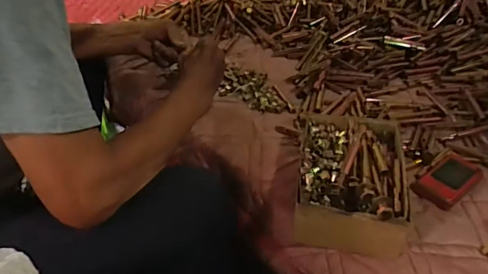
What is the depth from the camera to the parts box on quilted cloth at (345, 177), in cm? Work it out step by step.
Edge pixels: (353, 116), (353, 253)
True span parallel to the image plane ≈ 17.9 cm
Span in pixels = 253 - 116 = 137 px
Focal length ≈ 430 px
Distance = focal length × true span / span in pixels = 430 × 17.9 / 137 = 56.2 cm
